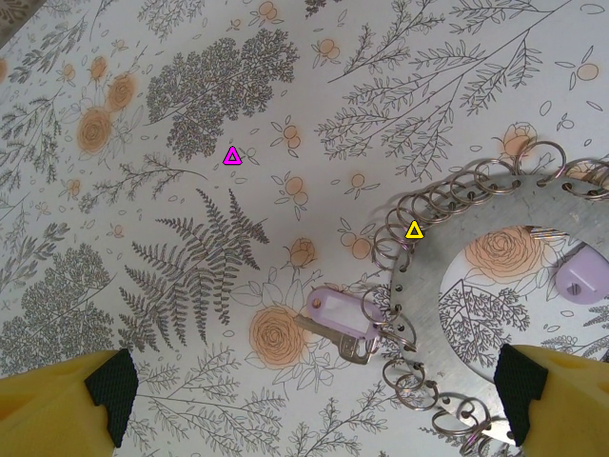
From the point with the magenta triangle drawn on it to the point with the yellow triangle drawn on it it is 13.7 cm.
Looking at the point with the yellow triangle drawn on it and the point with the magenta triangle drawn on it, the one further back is the point with the magenta triangle drawn on it.
